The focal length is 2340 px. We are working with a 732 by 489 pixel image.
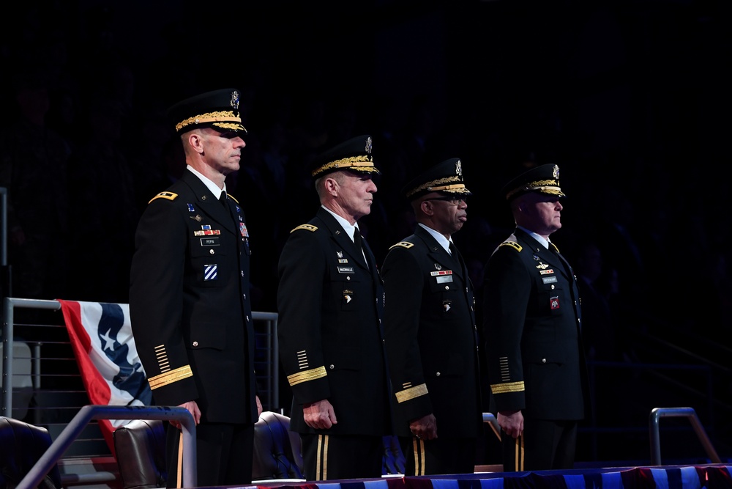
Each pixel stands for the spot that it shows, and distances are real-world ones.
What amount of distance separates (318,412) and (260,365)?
6146mm

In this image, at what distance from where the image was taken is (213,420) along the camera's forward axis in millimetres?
7648

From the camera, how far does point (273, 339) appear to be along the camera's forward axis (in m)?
13.7

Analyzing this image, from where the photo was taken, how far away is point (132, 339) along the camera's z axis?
38.6 ft

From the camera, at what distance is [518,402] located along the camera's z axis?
33.9ft

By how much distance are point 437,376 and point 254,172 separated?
6206 millimetres

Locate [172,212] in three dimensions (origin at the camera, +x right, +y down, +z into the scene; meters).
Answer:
(-0.65, -0.11, 7.88)

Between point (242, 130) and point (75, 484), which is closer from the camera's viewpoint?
point (242, 130)

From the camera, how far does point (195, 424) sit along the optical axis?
292 inches

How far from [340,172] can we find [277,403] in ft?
13.3

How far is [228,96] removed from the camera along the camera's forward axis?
8.38 metres

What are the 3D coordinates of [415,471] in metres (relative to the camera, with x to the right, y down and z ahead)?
(0.21, 0.96, 9.89)

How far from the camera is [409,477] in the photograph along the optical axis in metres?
6.89

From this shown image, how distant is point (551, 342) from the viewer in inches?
424

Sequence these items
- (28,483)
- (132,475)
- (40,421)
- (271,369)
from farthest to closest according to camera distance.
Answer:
1. (271,369)
2. (40,421)
3. (132,475)
4. (28,483)

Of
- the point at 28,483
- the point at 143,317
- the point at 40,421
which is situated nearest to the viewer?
the point at 28,483

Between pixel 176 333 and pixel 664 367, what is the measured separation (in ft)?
33.4

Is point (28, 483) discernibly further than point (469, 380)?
No

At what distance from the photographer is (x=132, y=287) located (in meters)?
7.77

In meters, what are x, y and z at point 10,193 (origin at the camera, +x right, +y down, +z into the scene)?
(-2.04, -0.29, 13.42)

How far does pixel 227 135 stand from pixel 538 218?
3319 mm

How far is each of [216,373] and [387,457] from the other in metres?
5.82

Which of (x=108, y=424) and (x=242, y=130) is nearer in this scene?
(x=242, y=130)
